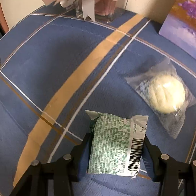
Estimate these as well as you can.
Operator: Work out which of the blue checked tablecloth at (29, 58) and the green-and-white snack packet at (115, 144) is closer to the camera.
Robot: It looks like the green-and-white snack packet is nearer.
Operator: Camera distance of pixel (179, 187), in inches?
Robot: About 4 inches.
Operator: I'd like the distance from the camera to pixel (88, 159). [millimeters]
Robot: That's 93 millimeters.
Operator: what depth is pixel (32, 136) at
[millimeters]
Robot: Its depth is about 137 millimeters.
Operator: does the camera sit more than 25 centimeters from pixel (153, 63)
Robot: no
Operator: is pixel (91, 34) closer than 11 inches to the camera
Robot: yes
